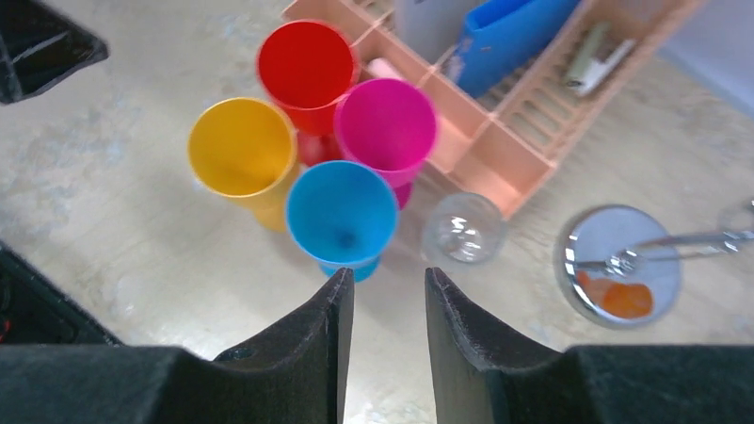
1. Suppose the image is rotated 180 degrees. Which of the red cup located at <307, 61> or the yellow cup located at <243, 150> would end up nearer the bottom edge?
the red cup
2. If the camera swivels sideways, in which direction, right or left, is the yellow cup located at <243, 150> lost before it is ever centred?
right
3. In pixel coordinates with the origin at the top-left and y increasing downward, which has the larger y value: the red cup located at <307, 61> or the yellow cup located at <243, 150>?
the yellow cup
